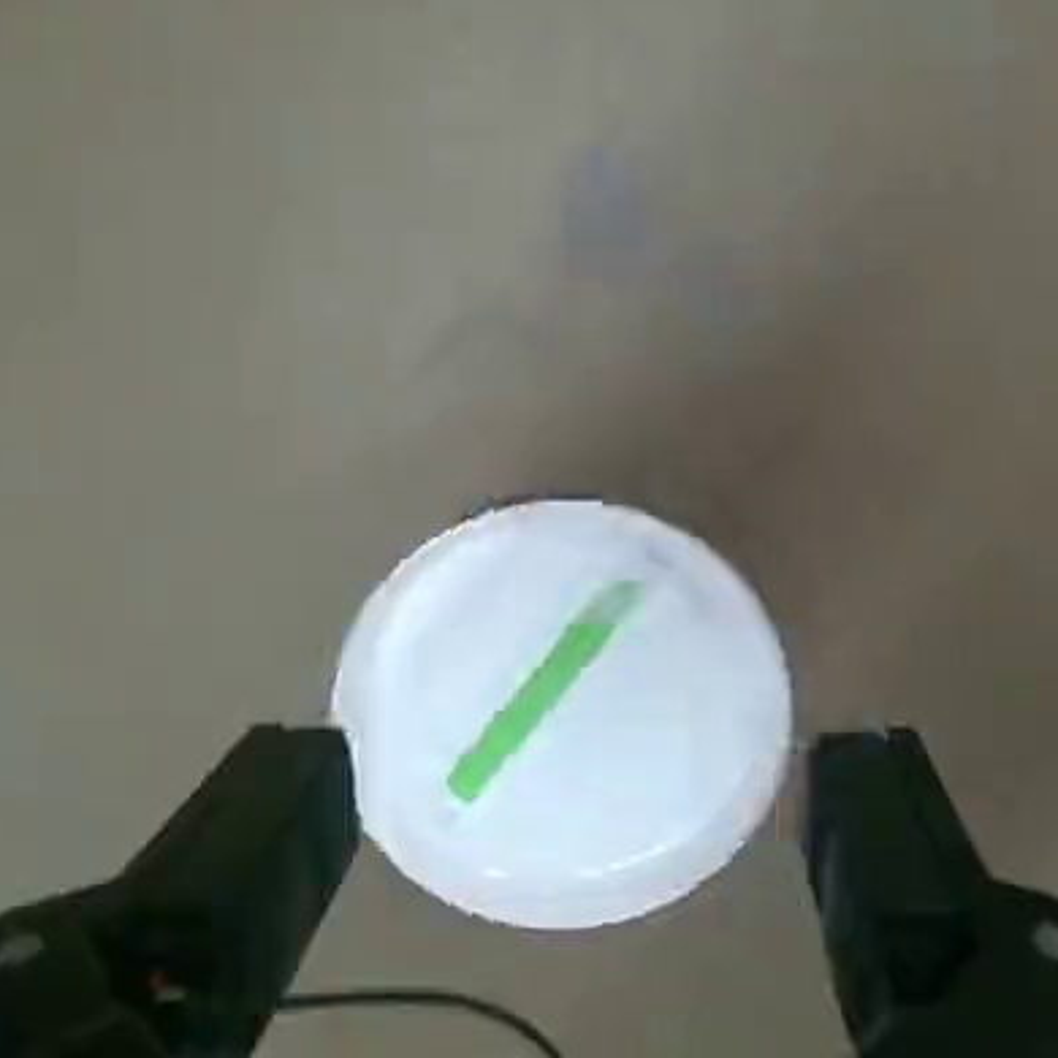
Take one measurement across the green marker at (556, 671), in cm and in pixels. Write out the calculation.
Actual span: about 11.6 cm
Endpoints: (455, 796), (630, 582)
Span in the image = sqrt((630 - 455)^2 + (796 - 582)^2) = 276 px
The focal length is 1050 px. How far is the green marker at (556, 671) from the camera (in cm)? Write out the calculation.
Depth = focal length * actual span / span in the image = 1050 * 11.6 / 276 = 44.1 cm
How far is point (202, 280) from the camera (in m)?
0.413
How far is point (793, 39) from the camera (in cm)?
41.6
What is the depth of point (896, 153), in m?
0.424
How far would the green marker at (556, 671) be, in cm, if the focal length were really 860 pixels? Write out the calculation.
Depth = focal length * actual span / span in the image = 860 * 11.6 / 276 = 36.1 cm
